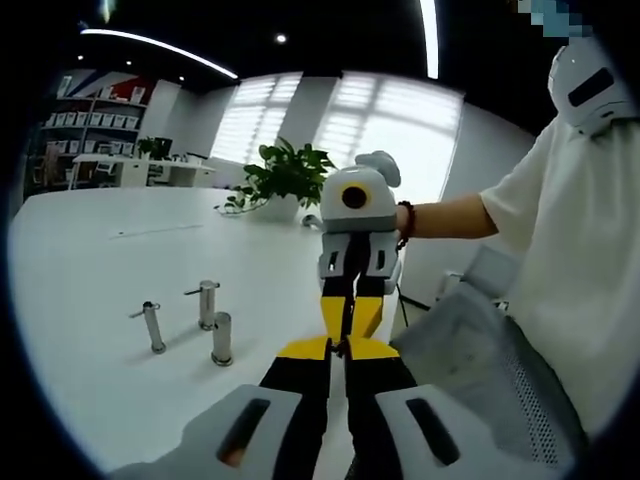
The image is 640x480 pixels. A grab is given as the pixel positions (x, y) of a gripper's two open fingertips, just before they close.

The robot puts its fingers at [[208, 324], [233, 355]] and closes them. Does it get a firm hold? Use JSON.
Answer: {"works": true}

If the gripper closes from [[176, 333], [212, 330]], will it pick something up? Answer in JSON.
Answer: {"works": false, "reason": "finger_hits_object"}

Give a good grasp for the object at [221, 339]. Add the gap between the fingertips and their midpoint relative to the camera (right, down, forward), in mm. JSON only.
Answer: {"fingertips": [[203, 336], [240, 340]], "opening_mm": 41, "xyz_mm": [-117, 99, 182]}

